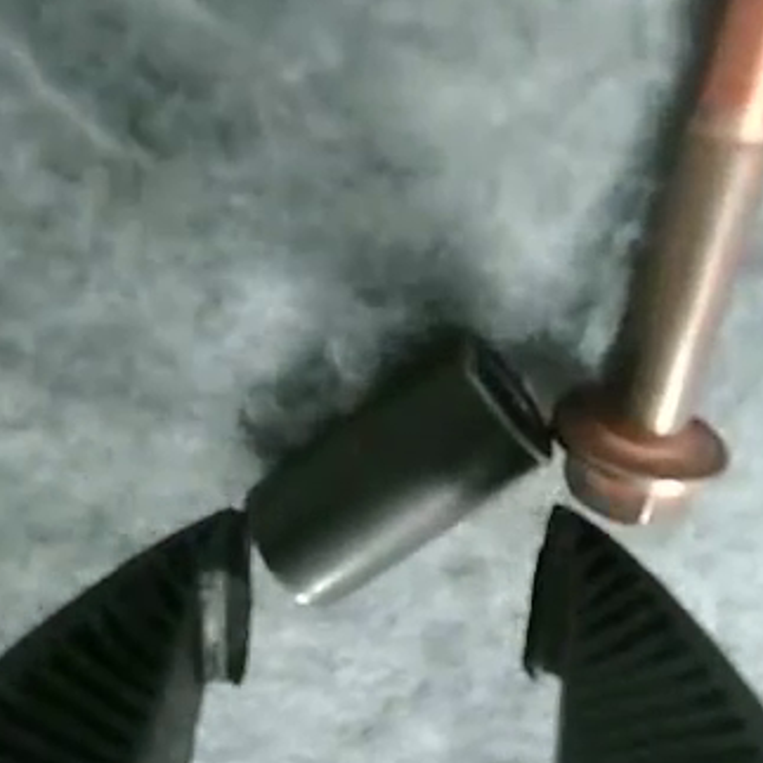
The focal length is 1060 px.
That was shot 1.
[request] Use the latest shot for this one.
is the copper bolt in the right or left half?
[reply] right
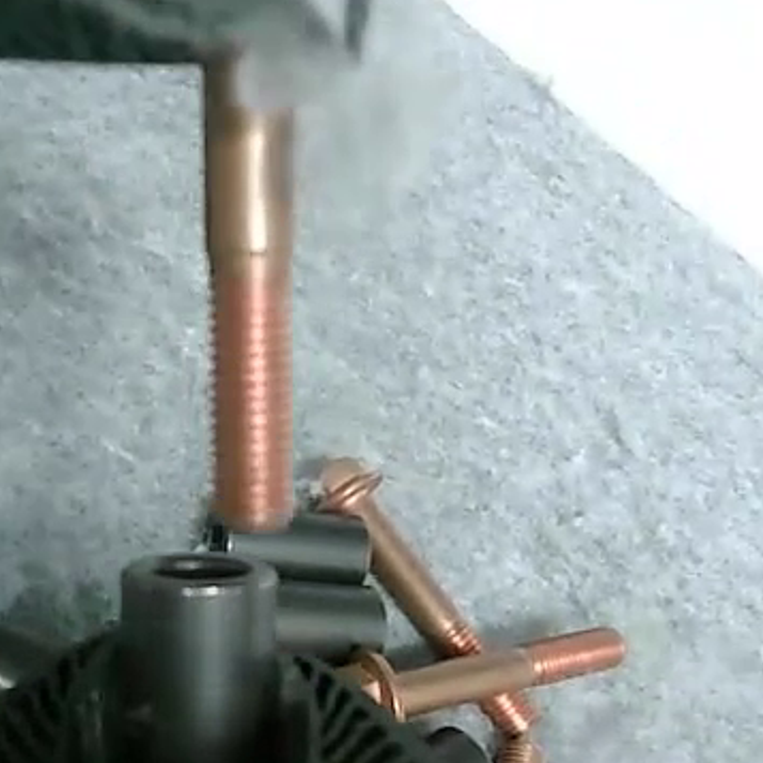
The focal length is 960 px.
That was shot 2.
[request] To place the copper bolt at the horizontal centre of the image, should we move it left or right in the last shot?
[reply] right
